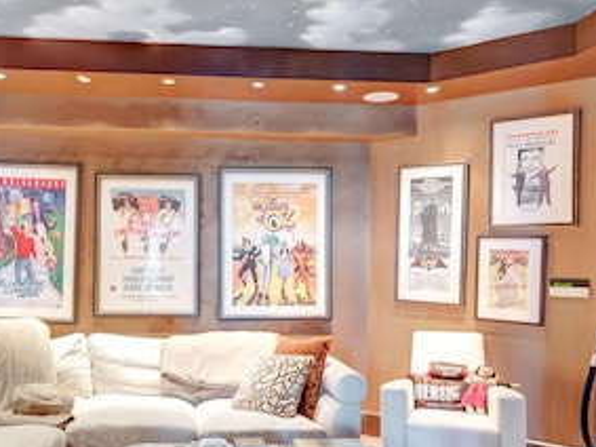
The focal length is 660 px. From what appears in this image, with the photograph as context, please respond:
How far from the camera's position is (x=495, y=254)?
476 cm

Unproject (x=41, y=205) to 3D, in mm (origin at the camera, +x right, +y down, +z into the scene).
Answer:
(-1941, -132, 4774)

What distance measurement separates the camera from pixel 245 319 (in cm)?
502

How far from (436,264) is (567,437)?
4.67 ft

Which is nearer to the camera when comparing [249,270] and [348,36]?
[348,36]

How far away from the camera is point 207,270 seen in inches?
198

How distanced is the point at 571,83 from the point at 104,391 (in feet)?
12.2

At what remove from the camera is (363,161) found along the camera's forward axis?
5.33 meters

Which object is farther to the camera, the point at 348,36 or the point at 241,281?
the point at 241,281

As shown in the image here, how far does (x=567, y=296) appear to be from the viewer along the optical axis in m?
4.50

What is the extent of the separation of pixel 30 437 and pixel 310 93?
9.69 ft

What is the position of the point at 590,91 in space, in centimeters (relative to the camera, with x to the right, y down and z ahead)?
(186, -83, 453)

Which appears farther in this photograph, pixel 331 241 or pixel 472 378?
pixel 331 241

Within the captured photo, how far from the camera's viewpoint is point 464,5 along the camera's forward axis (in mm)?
3790

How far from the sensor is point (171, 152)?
5.03 m

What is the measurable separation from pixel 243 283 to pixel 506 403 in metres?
2.09

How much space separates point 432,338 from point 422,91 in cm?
172

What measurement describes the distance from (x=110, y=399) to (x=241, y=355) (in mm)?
916

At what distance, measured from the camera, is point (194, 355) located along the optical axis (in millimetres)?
4384

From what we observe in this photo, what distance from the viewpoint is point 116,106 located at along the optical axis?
15.5 ft

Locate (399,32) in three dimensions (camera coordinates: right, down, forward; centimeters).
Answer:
(60, -116, 420)
